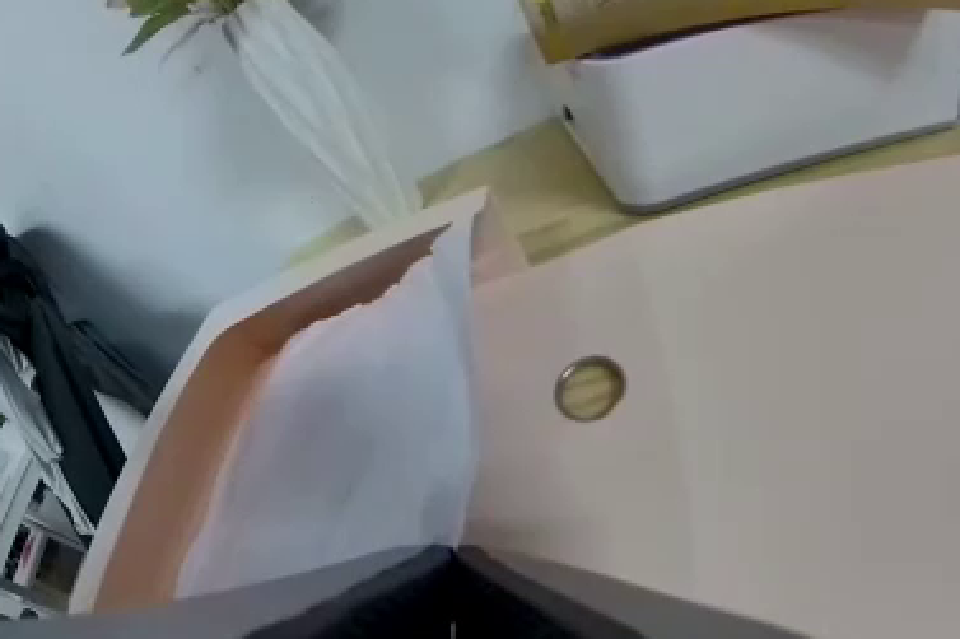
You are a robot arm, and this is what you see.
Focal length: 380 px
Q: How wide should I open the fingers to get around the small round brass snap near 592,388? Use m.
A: about 0.029 m
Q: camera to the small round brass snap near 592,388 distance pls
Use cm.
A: about 15.2 cm
